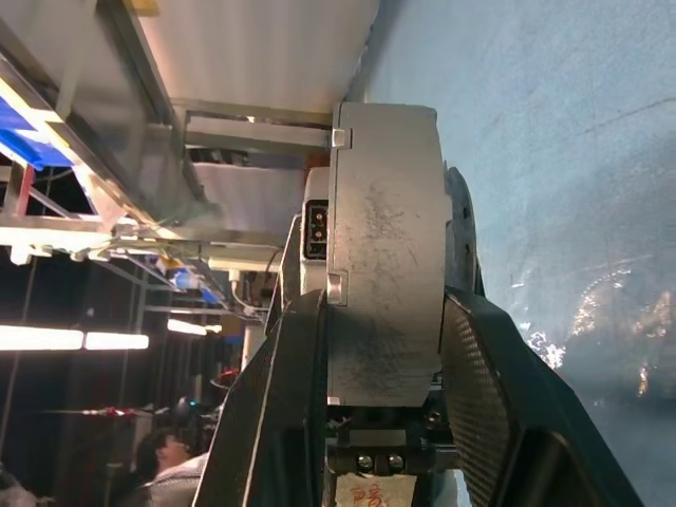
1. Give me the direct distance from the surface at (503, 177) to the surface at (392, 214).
My estimate is 21.5 cm.
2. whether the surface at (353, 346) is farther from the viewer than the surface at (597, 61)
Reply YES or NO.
NO
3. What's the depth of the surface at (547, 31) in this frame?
23.8 cm.
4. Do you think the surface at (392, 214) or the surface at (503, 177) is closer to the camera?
The surface at (392, 214) is closer.
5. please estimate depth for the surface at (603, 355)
Somewhere near 18.8 cm.
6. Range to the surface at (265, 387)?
6.7 cm.
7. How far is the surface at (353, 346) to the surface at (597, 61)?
Roughly 19.9 cm.
